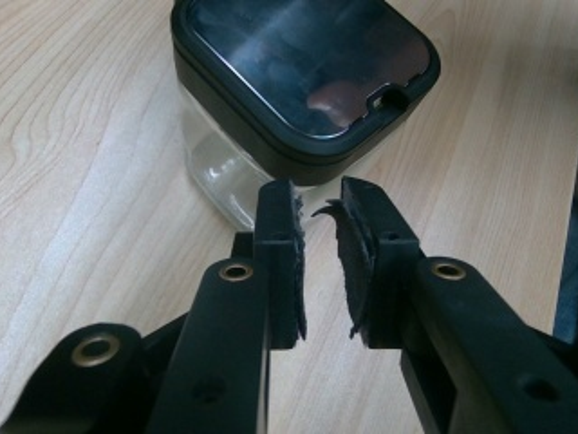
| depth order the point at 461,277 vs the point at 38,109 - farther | the point at 38,109 |
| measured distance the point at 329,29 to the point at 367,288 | 9 centimetres |
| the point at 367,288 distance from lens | 8 centimetres |
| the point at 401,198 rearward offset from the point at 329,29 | 9 centimetres |
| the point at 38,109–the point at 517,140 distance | 28 centimetres |
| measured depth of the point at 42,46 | 21 centimetres |
